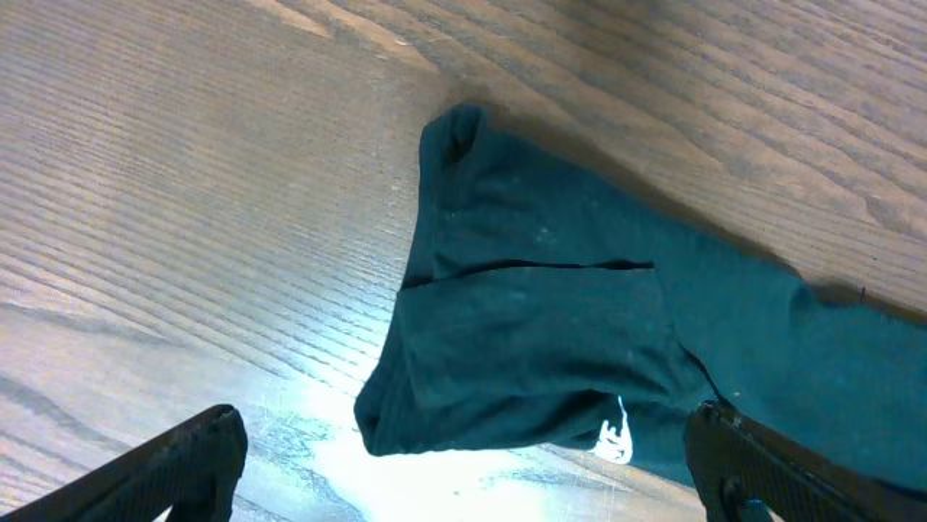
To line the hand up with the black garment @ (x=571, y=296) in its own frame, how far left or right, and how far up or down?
right: 2.2 inches and down: 2.1 inches

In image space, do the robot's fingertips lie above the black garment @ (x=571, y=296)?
no

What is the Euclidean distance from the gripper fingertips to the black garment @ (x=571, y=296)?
approx. 6.5 inches

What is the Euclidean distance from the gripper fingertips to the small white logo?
approx. 7.6 inches

